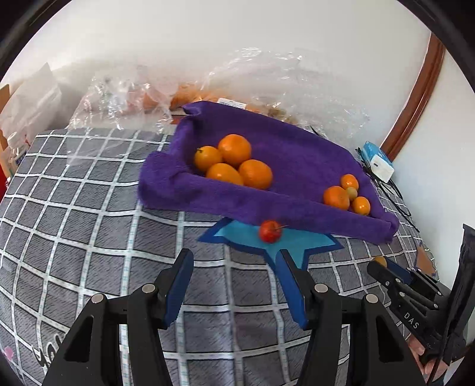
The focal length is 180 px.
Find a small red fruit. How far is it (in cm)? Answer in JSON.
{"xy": [269, 231], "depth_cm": 16.8}
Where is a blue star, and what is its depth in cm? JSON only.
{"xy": [243, 235], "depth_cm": 17.6}
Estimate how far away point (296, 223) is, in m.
0.191
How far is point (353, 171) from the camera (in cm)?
30.8
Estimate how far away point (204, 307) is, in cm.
12.1
